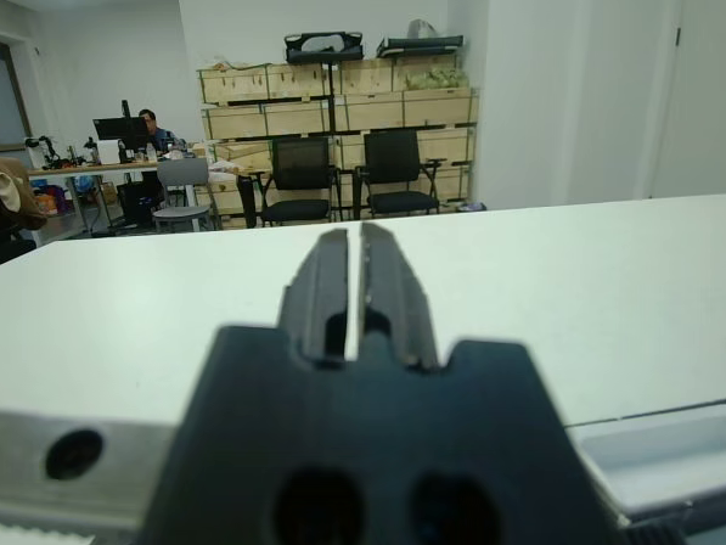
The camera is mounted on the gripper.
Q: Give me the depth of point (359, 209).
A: 2.42 metres
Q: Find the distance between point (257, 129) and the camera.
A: 2.52 metres
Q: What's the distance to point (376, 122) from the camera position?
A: 2.49 metres
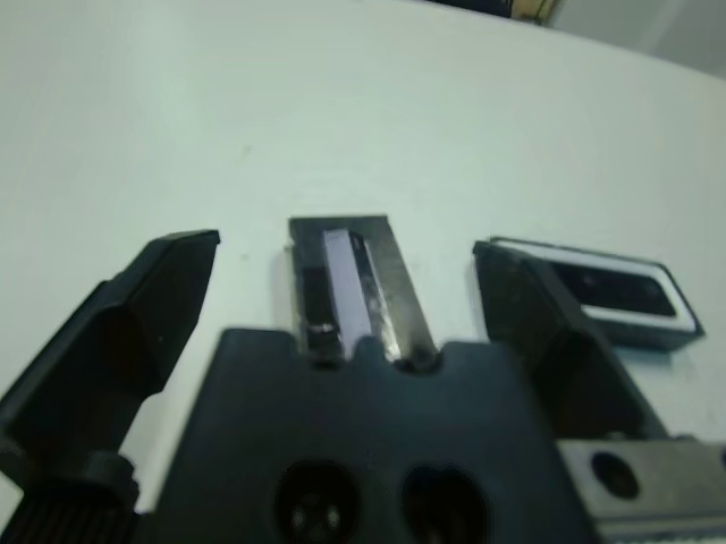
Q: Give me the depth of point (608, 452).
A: 0.05 metres
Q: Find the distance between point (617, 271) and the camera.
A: 0.18 metres
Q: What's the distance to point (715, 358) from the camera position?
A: 0.18 metres
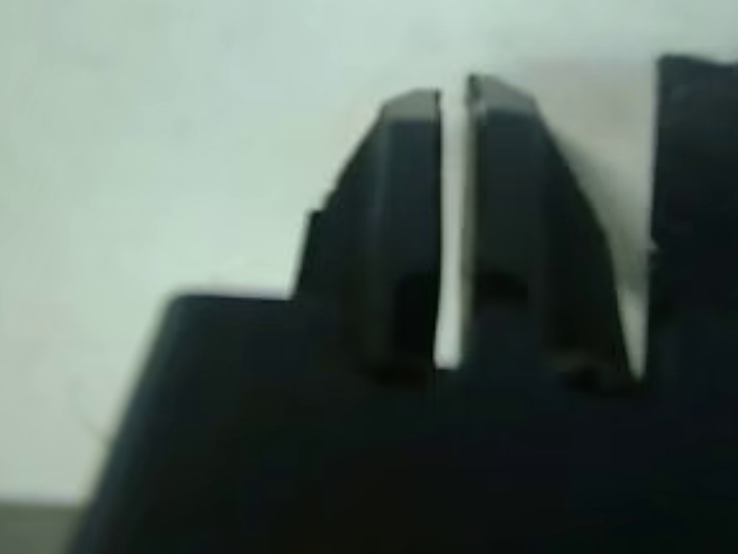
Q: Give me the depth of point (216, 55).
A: 0.14 metres
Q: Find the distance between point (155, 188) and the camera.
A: 0.15 metres
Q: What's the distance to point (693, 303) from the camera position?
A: 0.09 metres
